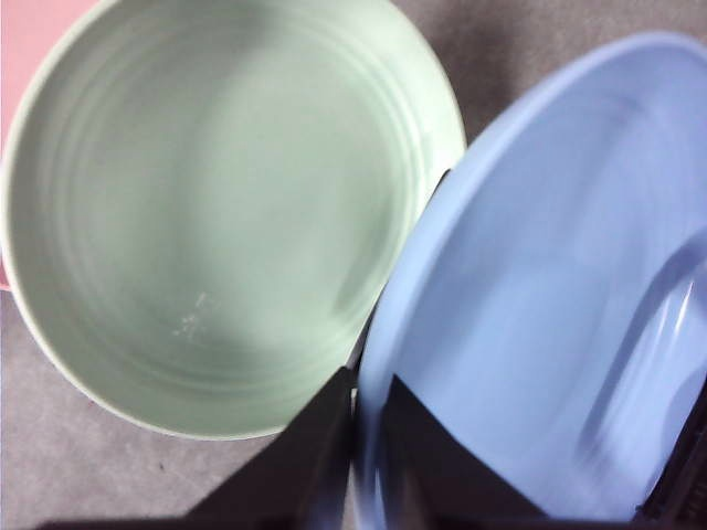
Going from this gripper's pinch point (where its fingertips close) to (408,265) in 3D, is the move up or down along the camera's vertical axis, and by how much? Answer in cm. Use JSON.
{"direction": "up", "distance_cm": 2.9}

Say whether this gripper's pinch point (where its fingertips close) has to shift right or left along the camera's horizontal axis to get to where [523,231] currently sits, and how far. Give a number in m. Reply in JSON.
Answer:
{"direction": "right", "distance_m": 0.047}

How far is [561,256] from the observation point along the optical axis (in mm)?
163

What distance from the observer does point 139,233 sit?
21.5 centimetres

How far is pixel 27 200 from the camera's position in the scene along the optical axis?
17.3 centimetres

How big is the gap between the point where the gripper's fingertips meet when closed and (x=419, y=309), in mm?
24

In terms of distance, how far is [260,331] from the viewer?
0.245 metres

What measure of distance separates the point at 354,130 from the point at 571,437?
166mm

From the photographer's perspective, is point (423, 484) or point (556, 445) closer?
point (423, 484)

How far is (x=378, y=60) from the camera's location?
8.77 inches

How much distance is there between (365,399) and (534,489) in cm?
11.8

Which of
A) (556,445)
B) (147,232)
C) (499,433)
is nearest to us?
(499,433)

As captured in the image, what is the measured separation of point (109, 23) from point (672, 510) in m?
0.298

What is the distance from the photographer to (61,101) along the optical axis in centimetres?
17.3

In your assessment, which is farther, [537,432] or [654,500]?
[654,500]

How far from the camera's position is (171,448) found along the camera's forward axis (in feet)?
1.022

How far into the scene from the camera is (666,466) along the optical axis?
221 millimetres

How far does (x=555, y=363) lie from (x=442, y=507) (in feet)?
0.416

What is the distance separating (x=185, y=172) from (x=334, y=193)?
0.070 metres

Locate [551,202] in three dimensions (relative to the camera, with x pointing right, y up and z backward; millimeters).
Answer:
(57, 18, -150)

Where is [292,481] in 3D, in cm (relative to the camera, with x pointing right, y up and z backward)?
(-1.0, -3.2, -7.4)

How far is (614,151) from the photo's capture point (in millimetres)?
156

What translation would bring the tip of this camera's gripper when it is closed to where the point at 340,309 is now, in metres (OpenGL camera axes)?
(-0.012, 0.006, -0.133)

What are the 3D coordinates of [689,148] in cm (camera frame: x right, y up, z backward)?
(11.2, 3.9, -17.1)

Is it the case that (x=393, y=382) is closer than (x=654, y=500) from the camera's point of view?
Yes

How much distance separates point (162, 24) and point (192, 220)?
8.1 centimetres

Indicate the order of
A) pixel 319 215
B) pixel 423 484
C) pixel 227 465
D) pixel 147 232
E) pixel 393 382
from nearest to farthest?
pixel 423 484 < pixel 393 382 < pixel 147 232 < pixel 319 215 < pixel 227 465
